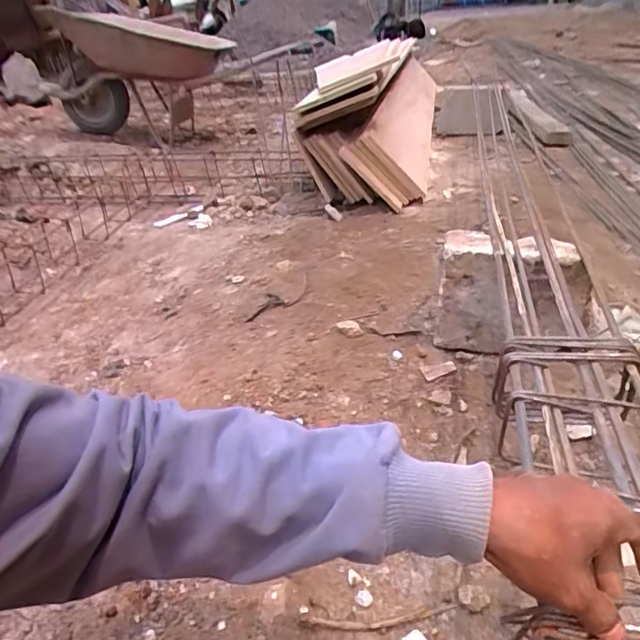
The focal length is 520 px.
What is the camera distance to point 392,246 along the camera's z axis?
1420 mm

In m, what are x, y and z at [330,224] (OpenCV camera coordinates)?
(0.032, -0.296, 1.621)

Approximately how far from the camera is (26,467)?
0.277 m

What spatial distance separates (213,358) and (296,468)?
0.723 metres

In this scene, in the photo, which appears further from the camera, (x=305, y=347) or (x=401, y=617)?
(x=305, y=347)

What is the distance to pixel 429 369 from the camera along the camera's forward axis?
0.934 m

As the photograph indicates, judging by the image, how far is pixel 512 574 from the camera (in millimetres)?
306

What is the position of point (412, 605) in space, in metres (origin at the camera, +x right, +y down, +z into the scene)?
(0.102, 0.315, 0.576)

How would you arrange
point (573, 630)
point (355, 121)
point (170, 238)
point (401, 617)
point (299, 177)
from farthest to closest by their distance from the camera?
point (299, 177) → point (355, 121) → point (170, 238) → point (401, 617) → point (573, 630)

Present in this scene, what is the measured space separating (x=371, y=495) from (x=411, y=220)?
1.349 m

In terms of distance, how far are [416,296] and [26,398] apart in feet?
3.231

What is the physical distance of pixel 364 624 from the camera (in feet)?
1.834

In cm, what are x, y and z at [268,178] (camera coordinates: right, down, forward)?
(-23.4, -64.0, 236.1)

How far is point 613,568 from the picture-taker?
0.357 meters

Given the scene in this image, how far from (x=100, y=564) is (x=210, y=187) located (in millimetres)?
2236

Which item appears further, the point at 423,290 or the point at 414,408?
the point at 423,290

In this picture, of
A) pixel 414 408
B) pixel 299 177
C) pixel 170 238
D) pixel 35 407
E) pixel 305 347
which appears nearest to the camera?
pixel 35 407

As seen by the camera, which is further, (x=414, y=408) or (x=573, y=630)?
(x=414, y=408)

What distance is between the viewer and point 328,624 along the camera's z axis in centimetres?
55.9

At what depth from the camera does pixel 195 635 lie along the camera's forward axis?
561 millimetres

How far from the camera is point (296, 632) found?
55.6cm

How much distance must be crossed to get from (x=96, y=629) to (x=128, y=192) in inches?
89.27

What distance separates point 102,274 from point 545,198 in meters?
1.373
